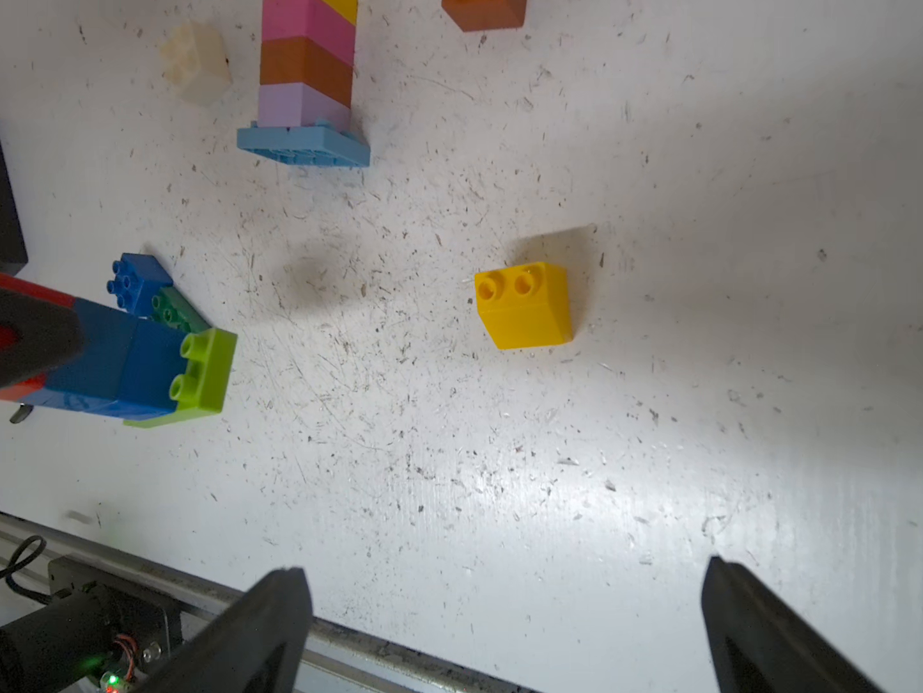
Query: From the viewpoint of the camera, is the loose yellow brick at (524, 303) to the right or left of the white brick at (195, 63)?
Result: Right
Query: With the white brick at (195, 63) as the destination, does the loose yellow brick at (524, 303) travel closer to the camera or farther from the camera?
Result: Farther
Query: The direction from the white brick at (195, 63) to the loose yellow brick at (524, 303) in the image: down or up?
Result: Down
